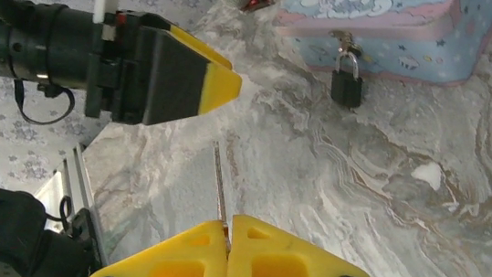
**Question:** Is the padlock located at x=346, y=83 too wide for the jaws at an opening of 2 inches?
1. No
2. Yes
**Answer:** 1

**Question:** Right or left: which way would the padlock need to move to be horizontally centred in the frame?
1. left
2. right
**Answer:** 1

